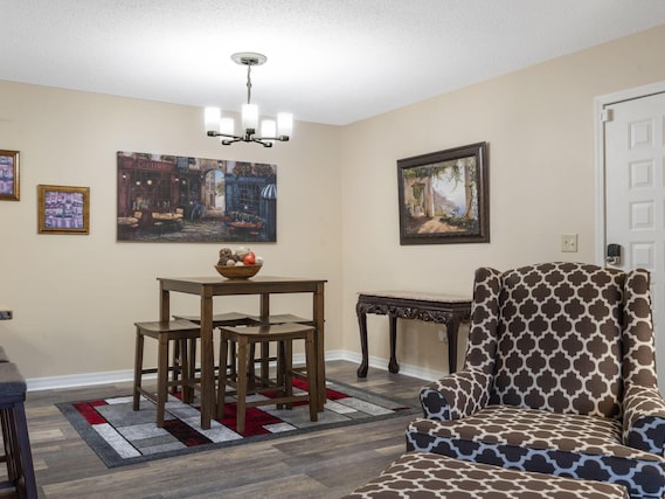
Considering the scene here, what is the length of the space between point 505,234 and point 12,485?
3.40m

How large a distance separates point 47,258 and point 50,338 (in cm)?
61

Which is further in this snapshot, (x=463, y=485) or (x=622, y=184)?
(x=622, y=184)

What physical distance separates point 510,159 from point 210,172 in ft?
8.16

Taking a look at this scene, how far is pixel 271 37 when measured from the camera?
367 centimetres

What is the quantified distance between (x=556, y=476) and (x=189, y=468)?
174 cm

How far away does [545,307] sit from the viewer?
2551 mm

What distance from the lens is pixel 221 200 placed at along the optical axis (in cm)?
537

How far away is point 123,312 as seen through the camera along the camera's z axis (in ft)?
16.2

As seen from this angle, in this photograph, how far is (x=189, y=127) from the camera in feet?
17.2

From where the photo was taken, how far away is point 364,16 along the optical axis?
133 inches

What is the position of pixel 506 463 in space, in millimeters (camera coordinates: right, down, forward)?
(546, 671, 1945)

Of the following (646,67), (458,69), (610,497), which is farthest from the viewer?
(458,69)

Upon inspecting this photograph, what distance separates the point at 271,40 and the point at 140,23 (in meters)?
0.76

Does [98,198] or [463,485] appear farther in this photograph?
[98,198]

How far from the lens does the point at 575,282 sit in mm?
2556

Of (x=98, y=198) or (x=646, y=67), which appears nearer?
(x=646, y=67)

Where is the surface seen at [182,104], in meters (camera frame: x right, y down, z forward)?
(-1.27, -1.23, 5.19)

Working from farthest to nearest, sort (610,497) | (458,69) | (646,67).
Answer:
(458,69) → (646,67) → (610,497)

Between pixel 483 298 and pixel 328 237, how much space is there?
11.4ft

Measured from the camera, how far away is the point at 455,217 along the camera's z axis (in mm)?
4813

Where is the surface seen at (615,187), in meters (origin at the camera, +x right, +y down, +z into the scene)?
(1.71, -0.37, 3.76)

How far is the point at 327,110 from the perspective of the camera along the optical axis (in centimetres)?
546
